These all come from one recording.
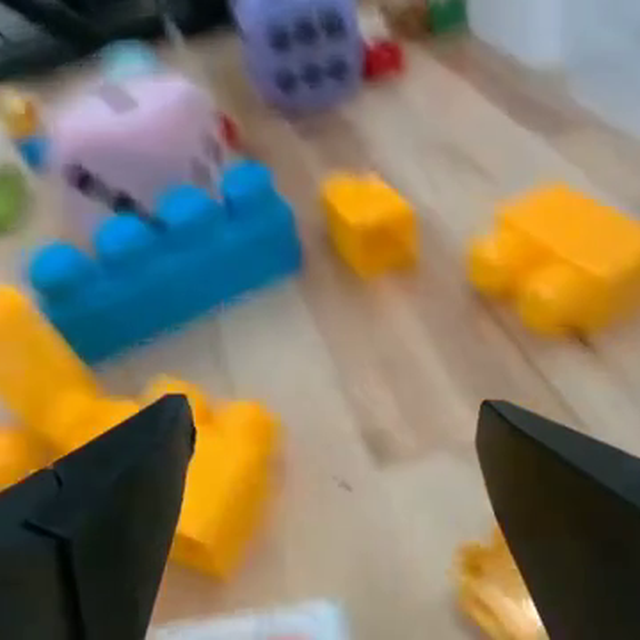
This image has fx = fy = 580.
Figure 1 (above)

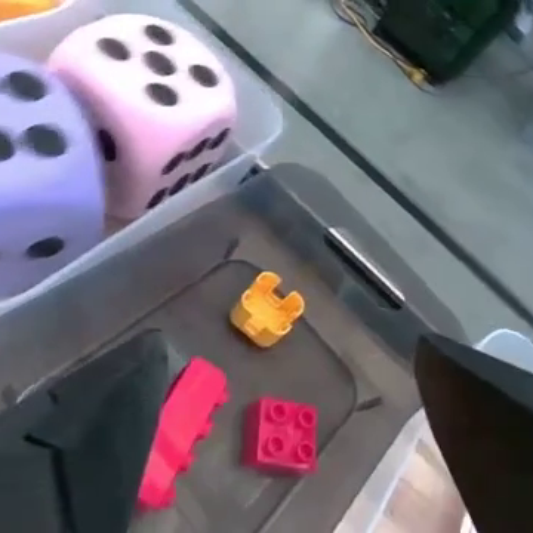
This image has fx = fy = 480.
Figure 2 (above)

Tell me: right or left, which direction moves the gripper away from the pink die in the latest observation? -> right
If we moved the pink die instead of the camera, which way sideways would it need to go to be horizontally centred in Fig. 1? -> right
